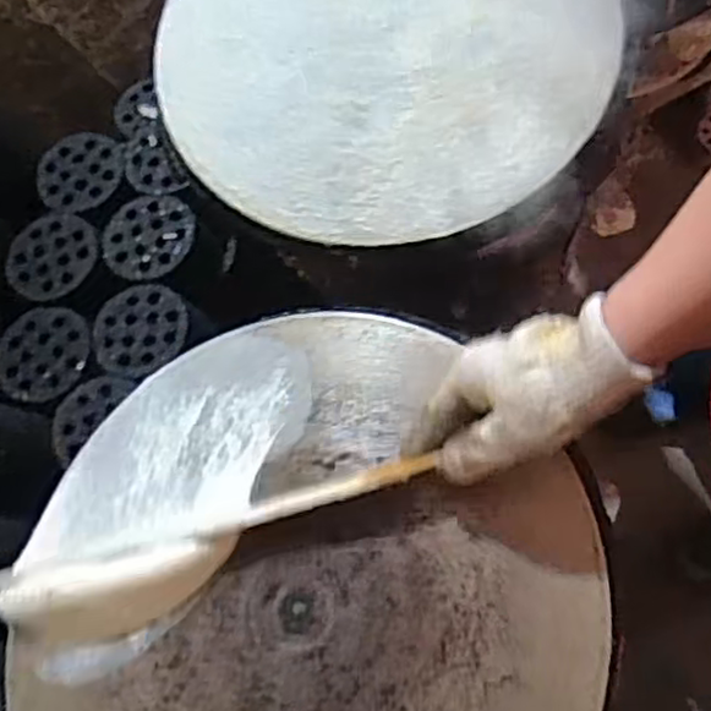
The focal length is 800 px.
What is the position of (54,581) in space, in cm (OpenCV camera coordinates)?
(-17.8, 13.4, 56.1)

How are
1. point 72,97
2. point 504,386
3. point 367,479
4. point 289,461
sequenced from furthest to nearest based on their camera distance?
point 72,97 → point 289,461 → point 367,479 → point 504,386

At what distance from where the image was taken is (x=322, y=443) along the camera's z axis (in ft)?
1.877

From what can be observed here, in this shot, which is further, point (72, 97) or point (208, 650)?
point (72, 97)

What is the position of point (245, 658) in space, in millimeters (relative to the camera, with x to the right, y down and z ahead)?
(-63, 185, 556)

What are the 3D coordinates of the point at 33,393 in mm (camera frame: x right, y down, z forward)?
(-326, 32, 926)

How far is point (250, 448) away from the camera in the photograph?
23.02 inches

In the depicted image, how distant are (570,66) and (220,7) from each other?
1.003 ft

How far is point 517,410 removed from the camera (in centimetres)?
45.1

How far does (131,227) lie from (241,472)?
1.485 ft

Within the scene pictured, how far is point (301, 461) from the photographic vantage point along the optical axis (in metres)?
0.572

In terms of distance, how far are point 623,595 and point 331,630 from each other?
83.9 centimetres

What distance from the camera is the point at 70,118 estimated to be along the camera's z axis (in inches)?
47.68

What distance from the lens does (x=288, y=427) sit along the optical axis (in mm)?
582

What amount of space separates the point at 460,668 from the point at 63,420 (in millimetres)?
535

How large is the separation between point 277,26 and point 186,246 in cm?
32.2

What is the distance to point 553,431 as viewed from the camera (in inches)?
17.67

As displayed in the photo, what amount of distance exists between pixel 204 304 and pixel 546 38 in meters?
0.568

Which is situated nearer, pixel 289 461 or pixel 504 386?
pixel 504 386

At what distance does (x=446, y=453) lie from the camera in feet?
1.655

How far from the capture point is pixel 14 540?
0.840m

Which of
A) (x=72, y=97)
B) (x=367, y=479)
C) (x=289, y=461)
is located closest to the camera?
(x=367, y=479)

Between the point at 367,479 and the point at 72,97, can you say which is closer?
the point at 367,479
